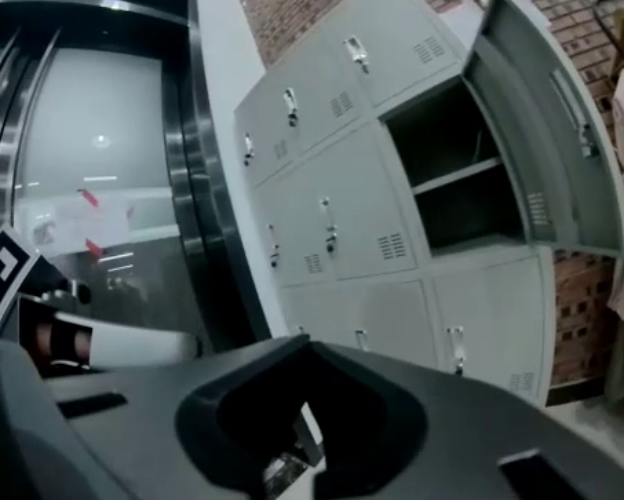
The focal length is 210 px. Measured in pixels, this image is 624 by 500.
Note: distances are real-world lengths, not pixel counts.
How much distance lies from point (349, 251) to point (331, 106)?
0.454 metres

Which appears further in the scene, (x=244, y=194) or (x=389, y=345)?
(x=244, y=194)

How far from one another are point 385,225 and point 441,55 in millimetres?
465

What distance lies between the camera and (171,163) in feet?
2.725

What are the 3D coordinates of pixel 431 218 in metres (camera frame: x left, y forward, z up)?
(-0.493, 0.782, 0.122)

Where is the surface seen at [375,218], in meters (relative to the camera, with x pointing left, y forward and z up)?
(-0.175, 0.554, 0.085)

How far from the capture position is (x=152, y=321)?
26.89 inches

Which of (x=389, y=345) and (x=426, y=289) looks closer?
(x=426, y=289)

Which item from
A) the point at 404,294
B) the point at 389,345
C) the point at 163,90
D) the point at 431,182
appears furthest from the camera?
the point at 163,90

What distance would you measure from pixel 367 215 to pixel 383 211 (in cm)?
5.1

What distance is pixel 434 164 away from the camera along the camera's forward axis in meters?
0.673

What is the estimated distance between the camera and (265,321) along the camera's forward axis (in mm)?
813

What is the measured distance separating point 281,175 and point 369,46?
1.712ft

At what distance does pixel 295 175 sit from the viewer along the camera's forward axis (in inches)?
27.55

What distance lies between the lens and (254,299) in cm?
79.8

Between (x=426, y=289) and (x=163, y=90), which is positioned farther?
(x=163, y=90)

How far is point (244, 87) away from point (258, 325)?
4.374ft

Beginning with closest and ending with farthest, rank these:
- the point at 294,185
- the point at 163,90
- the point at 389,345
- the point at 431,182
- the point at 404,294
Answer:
the point at 431,182, the point at 404,294, the point at 389,345, the point at 294,185, the point at 163,90

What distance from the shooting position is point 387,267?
0.563 metres

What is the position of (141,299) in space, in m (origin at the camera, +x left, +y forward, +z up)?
(0.659, 0.671, -0.208)

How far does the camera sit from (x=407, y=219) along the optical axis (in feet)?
1.642

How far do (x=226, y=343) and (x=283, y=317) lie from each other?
0.287 metres

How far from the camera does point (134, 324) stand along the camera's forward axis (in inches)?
24.86
